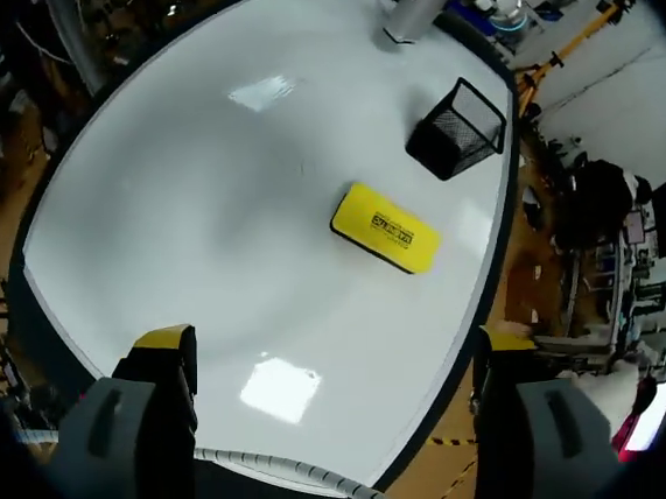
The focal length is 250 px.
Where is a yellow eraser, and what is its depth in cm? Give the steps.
Location: (369, 219)
Opposite edges: (375, 253), (401, 207)
Size in the image = √((401 - 375)² + (253 - 207)²) = 53 px
Actual size ≈ 5.3 cm
Depth = focal length × actual size / size in the image = 250 × 5.3 / 53 = 25.0 cm
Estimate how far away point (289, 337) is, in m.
0.213
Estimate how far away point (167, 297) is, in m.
0.191
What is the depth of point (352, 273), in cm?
24.2
